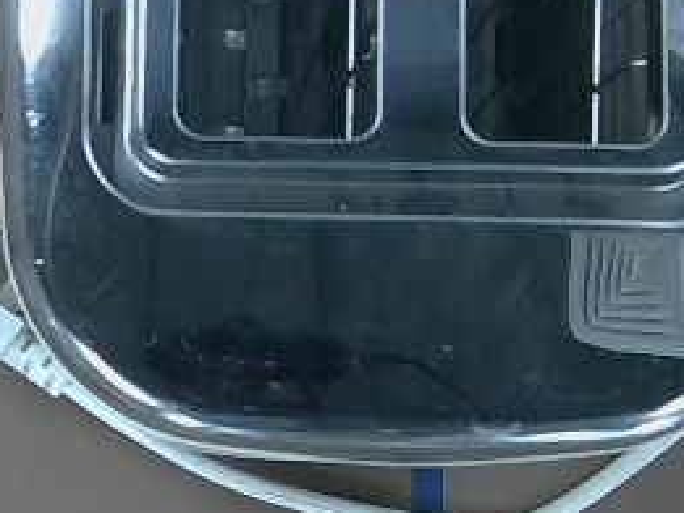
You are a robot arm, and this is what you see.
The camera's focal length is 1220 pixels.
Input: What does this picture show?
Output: It shows a close view from above of a shiny metal toaster with two slots visible, with a white cable running around its edge on a brown surface.
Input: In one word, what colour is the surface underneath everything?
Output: Brown
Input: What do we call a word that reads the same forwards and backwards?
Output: A word that reads the same in both directions is called a palindrome.
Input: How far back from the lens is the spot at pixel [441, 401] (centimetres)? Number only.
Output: 22.3
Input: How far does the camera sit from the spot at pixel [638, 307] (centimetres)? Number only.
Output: 23.0
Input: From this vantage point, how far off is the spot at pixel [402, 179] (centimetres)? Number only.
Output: 22.8
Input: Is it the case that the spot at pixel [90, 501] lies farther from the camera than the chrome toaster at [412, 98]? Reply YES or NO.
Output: YES
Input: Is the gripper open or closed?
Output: Can't tell; no gripper clearly visible
